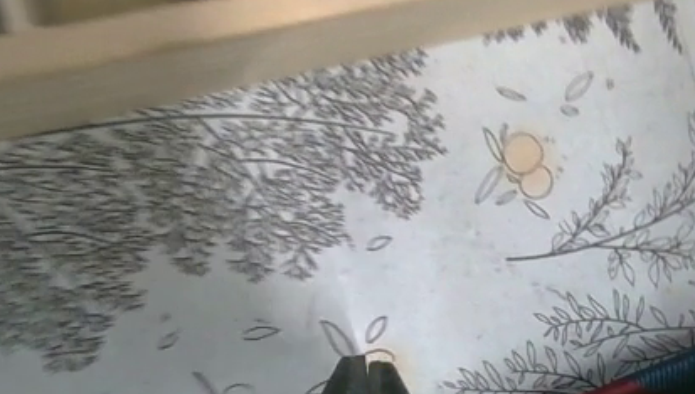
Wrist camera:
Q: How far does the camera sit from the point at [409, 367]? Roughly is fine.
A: Estimated at 6 inches.
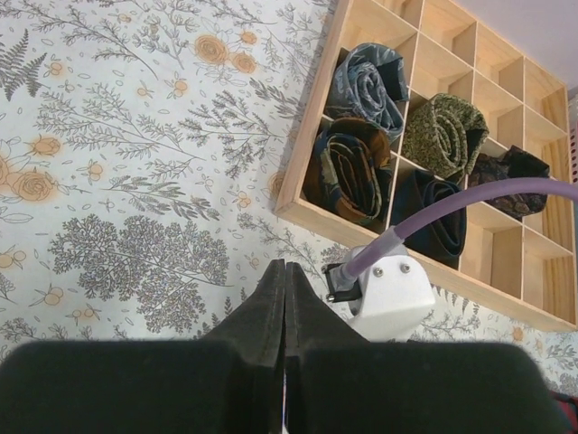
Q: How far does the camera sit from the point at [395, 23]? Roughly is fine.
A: Estimated at 21 inches.
